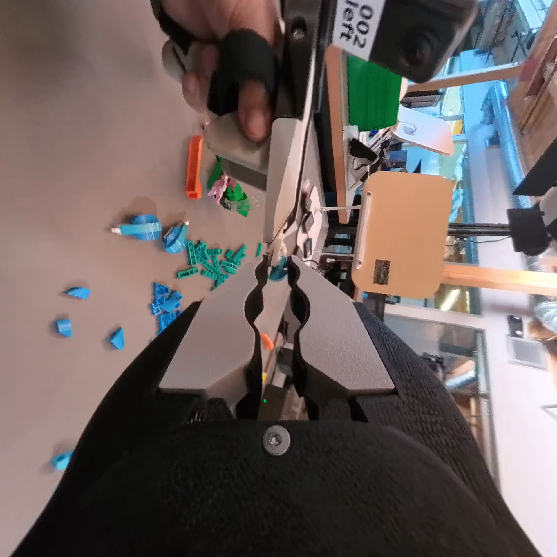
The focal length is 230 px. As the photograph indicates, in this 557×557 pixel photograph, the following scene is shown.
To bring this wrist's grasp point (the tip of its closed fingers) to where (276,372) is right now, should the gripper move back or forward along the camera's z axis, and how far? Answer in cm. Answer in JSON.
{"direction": "forward", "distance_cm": 48.2}

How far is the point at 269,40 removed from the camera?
0.126 metres

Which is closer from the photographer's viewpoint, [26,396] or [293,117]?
[293,117]

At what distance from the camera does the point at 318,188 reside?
0.769 meters

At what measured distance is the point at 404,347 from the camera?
0.250 feet

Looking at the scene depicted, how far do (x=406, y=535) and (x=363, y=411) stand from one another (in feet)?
0.074

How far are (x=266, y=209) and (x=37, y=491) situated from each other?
280 millimetres

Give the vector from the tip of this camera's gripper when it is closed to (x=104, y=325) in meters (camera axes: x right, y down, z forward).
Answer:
(-0.159, 0.056, 0.060)

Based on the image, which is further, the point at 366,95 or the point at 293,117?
the point at 366,95

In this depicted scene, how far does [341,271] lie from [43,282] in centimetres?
277.8

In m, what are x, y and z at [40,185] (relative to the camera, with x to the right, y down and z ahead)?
(-0.166, -0.065, 0.163)

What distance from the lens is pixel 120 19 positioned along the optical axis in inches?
7.65

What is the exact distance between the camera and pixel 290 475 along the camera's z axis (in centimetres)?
4.5

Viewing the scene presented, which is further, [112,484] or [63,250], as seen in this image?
[63,250]

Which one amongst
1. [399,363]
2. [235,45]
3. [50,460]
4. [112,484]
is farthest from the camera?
[50,460]

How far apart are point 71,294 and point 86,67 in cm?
17.4

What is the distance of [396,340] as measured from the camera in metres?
0.079

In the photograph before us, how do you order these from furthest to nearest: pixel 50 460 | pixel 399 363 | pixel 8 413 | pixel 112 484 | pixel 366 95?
1. pixel 366 95
2. pixel 50 460
3. pixel 8 413
4. pixel 399 363
5. pixel 112 484

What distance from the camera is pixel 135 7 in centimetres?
20.3

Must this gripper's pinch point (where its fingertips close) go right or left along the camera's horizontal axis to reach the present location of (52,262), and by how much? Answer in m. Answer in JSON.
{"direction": "left", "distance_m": 0.168}

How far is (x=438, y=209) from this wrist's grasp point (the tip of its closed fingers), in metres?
0.676

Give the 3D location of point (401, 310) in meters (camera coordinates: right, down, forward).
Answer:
(2.054, 0.541, 3.907)

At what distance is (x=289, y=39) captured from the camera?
112 millimetres

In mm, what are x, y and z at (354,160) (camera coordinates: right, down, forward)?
(281, -433, 858)

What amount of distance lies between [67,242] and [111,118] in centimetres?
11.1

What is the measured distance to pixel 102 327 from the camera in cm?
21.2

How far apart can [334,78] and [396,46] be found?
1.684 ft
